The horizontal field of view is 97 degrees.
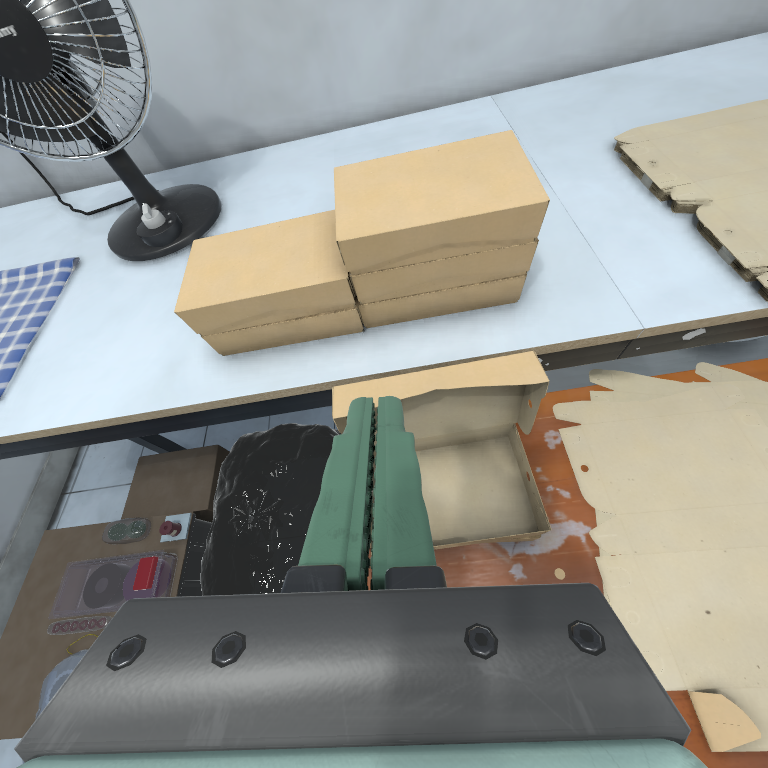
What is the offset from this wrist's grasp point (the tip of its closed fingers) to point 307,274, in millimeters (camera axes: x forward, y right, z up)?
(185, -77, 129)

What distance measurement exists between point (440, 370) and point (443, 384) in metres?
0.017

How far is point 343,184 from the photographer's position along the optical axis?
345 mm

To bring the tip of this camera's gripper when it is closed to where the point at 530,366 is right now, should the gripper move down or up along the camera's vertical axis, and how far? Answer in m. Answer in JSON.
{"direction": "up", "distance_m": 0.029}

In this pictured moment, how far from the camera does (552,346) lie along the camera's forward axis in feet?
1.215

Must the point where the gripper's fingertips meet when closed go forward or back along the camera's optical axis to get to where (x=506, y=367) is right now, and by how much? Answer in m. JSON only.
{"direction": "forward", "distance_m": 0.130}

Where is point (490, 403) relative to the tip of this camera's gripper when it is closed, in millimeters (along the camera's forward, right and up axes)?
(193, 118, -7)

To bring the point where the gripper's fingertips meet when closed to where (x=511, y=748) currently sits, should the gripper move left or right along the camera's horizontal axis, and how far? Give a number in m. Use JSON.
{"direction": "right", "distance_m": 0.018}

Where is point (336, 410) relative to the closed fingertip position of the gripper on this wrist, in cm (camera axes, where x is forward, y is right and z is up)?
(13.2, -3.9, -1.0)

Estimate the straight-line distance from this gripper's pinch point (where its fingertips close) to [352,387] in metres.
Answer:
0.148

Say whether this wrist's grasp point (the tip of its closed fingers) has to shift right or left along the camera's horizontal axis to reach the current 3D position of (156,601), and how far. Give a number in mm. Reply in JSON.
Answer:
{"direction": "left", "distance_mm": 35}

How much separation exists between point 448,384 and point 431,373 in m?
0.020

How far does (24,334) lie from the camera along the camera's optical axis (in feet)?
1.666

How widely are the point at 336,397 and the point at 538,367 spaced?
0.181 metres

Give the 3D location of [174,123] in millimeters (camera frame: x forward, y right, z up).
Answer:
(697, -436, 542)

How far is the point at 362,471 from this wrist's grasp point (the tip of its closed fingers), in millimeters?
62

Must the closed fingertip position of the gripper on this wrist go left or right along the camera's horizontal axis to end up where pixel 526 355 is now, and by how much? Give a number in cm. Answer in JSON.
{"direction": "right", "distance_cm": 13.2}

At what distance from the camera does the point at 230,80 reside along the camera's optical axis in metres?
0.649

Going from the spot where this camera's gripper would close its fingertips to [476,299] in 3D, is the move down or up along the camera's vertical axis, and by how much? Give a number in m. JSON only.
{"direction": "up", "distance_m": 0.112}

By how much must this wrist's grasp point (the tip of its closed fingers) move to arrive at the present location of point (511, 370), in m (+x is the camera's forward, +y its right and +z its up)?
(0.127, 0.116, 0.026)
